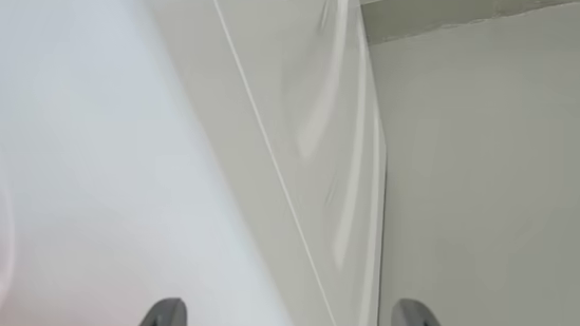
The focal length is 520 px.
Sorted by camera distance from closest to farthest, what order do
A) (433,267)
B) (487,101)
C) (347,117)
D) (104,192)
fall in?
(104,192) < (347,117) < (433,267) < (487,101)

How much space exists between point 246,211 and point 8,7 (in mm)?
109

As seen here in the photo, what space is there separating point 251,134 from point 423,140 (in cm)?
52.0

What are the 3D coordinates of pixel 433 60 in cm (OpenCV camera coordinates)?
(22.8, -16.0, 85.8)

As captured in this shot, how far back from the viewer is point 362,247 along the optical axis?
46.1 cm

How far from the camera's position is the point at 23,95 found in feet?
0.592

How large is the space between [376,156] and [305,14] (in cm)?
28.4

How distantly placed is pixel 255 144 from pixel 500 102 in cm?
58.3

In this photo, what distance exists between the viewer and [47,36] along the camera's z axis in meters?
0.165

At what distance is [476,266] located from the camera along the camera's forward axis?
0.524 metres

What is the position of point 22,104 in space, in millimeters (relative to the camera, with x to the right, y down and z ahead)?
(-94, -20, 183)

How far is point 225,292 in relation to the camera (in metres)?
0.238

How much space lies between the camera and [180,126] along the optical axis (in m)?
0.180

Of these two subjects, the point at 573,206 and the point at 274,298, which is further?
the point at 573,206

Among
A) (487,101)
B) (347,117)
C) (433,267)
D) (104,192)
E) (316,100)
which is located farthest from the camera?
(487,101)

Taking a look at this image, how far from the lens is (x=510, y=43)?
828 mm

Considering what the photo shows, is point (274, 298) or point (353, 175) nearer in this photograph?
point (274, 298)

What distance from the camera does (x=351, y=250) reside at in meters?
0.412

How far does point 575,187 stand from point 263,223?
46.8 cm

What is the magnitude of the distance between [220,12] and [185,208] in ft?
0.256

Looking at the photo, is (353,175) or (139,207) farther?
(353,175)

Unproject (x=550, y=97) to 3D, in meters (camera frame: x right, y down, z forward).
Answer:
(0.341, -0.083, 0.702)

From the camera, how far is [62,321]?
27.7 centimetres
